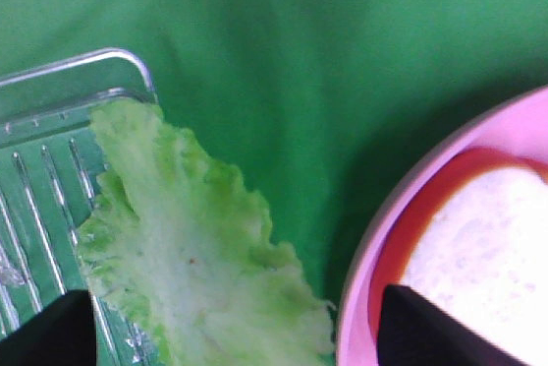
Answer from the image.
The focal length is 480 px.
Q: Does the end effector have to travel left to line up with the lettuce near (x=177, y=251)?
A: yep
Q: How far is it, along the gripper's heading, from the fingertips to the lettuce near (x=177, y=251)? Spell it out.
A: three centimetres
